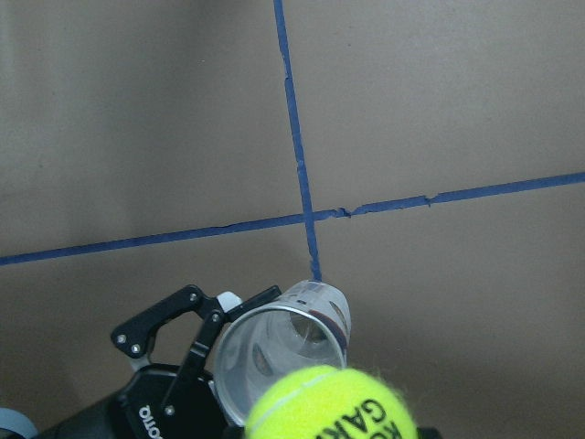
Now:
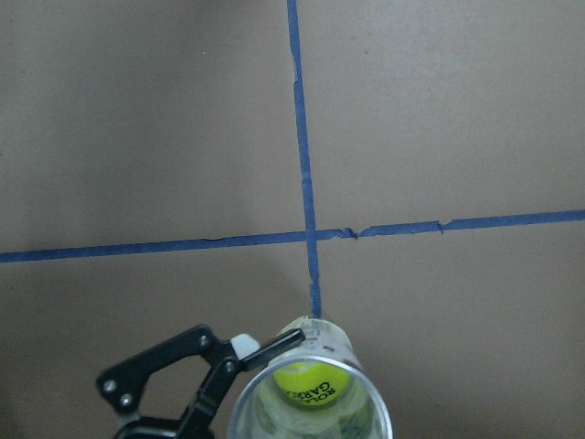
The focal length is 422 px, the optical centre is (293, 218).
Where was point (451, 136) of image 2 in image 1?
[433, 115]
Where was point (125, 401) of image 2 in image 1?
[135, 350]
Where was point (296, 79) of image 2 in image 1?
[286, 75]
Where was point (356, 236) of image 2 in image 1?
[350, 214]
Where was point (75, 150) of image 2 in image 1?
[101, 157]
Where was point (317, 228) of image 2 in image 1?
[314, 210]
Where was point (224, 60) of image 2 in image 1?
[222, 65]
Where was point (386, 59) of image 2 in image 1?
[368, 49]
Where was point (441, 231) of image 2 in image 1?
[429, 205]
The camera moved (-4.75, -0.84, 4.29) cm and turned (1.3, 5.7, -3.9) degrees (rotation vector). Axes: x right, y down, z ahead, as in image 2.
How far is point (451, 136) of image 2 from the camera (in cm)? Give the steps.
In image 1: (433, 115)
Lens distortion: small
Corrected for the turn = (433, 115) rotated by (-1.3, -5.7, 3.9) degrees = (393, 136)
Shift in x = 393 - 451 = -58 px
Pixels from centre = 393 - 293 = 100 px
Depth = (focal length · move right - pixels from centre · move ahead) / shift = (422 · (-4.75) - 100 · 4.29) / (-58) = (-2004.5 - 429) / (-58) = -2433.5 / (-58) = 42.0 cm
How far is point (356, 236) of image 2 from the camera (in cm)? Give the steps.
In image 1: (350, 214)
Lens distortion: small
Corrected for the turn = (350, 214) rotated by (-1.3, -5.7, 3.9) degrees = (308, 226)
Shift in x = 308 - 356 = -48 px
Pixels from centre = 308 - 293 = 15 px
Depth = (focal length · move right - pixels from centre · move ahead) / shift = (422 · (-4.75) - 15 · 4.29) / (-48) = (-2004.5 - 64.35) / (-48) = -2068.85 / (-48) = 43.1 cm
